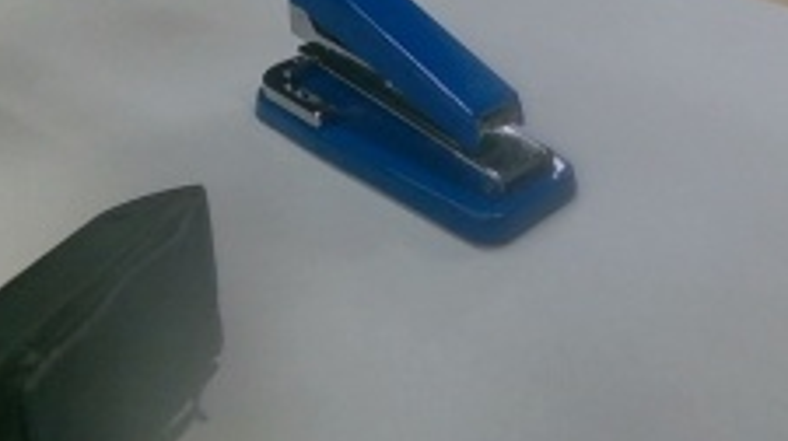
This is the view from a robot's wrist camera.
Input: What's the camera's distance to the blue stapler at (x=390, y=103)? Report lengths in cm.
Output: 27 centimeters
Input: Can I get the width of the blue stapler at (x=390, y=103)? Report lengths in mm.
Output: 58 millimeters
